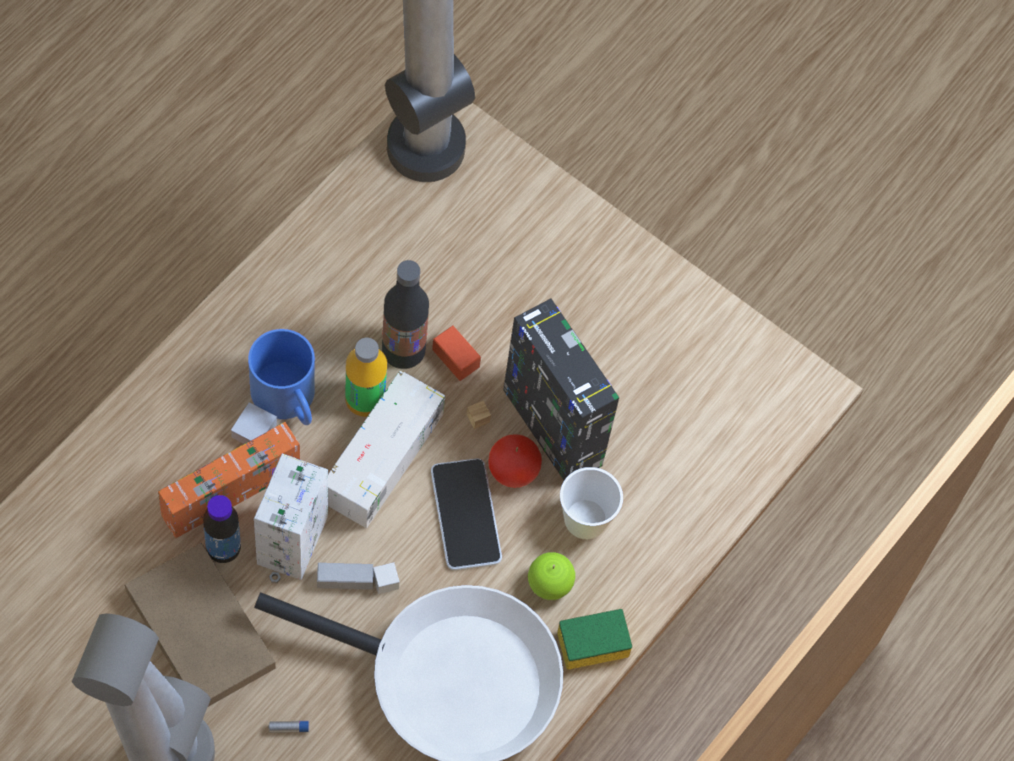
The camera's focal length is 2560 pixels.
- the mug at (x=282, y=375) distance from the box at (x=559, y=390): 1.4 ft
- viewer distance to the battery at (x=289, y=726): 10.6 ft
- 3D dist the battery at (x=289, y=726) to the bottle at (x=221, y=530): 0.9 ft
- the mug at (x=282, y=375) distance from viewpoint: 11.3 ft
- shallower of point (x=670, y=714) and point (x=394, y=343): point (x=394, y=343)
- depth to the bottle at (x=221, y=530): 10.6 ft
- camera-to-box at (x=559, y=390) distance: 10.7 ft
